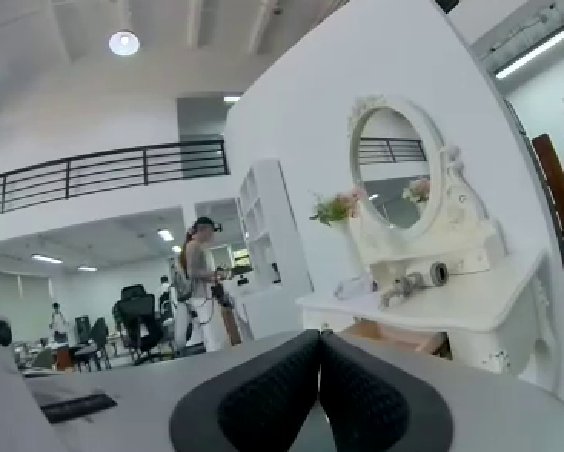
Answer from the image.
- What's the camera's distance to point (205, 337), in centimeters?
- 193.3 cm
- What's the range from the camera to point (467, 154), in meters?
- 0.604 m
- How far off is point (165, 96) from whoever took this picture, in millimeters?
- 4392 mm
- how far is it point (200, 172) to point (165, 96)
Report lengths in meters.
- 2.019 m
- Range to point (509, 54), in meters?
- 1.490 m
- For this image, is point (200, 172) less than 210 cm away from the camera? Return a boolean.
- false
